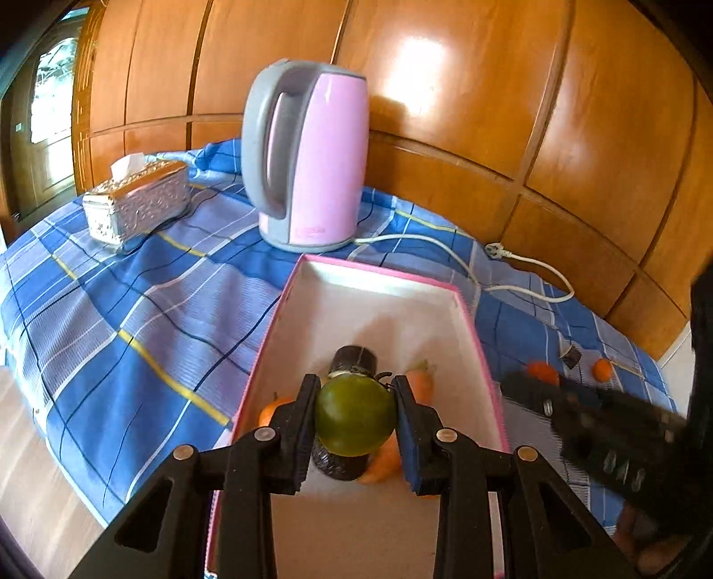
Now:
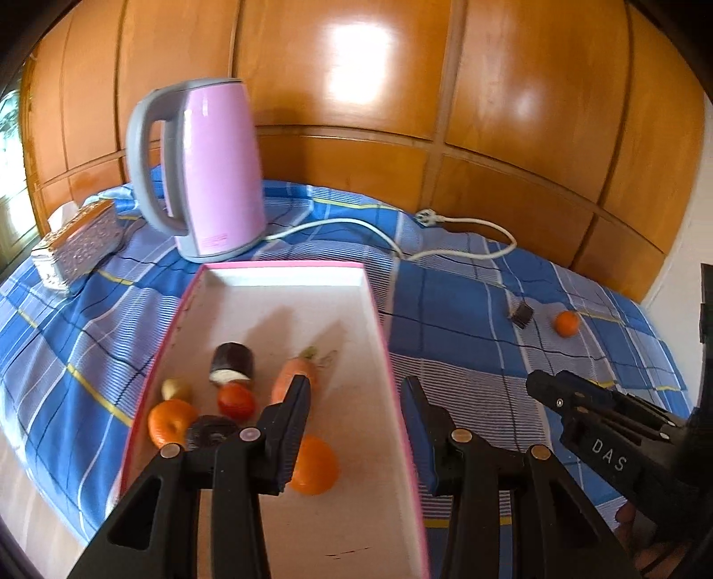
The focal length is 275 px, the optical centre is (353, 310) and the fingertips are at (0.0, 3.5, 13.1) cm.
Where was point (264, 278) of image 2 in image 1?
[363, 282]
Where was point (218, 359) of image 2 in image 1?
[346, 361]
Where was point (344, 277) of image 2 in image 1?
[439, 297]
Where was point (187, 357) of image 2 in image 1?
[286, 350]
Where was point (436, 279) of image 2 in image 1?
[507, 313]
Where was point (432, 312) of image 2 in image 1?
[505, 343]
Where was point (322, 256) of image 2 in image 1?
[416, 271]
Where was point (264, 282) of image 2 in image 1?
[362, 286]
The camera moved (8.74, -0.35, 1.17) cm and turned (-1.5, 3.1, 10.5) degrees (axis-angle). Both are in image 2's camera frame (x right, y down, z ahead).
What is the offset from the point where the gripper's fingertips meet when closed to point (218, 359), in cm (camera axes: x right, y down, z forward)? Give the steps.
Same point in image 1: (346, 361)
Lens distortion: too large to triangulate
Depth by eye ≈ 18.4 cm
Right of the camera ≈ -10.1 cm
Down from the camera ≈ 3.7 cm
Offset = (right, down, depth) − fingertips = (-10.1, 3.7, 18.4) − (0.0, 3.5, 13.1) = (-10.1, 0.2, 5.3) cm
Between the fingers? no
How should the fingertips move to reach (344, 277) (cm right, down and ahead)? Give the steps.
Same point in image 1: (439, 297)
Lens distortion: small
Without the rotation = (439, 297) rotated by (1.5, -3.1, -10.5) degrees = (419, 276)
Parallax in x = 419 − 344 = 75 px
Pixels from centre = 419 − 353 = 66 px
Depth = (focal length × move right − pixels from centre × move ahead) / parallax = (275 × 8.74 − 66 × 1.17) / 75 = (2403.5 − 77.22) / 75 = 2326.28 / 75 = 31.0 cm
Right of the camera = (x − centre x) × depth / focal length = (344 − 353) × 31.0 / 275 = -1.0 cm
Down from the camera = (y − centre y) × depth / focal length = (277 − 310) × 31.0 / 275 = -3.7 cm
Offset = (right, down, depth) − fingertips = (-1.0, -3.7, 31.0) − (0.0, 3.5, 13.1) = (-1.0, -7.2, 17.9) cm
Between the fingers? no
